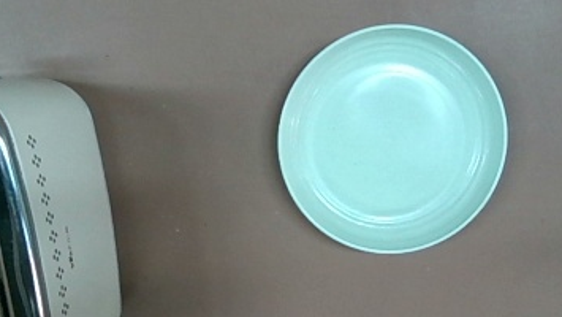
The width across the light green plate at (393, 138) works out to 19.7 centimetres.
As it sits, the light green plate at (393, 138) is 1.9 centimetres tall.
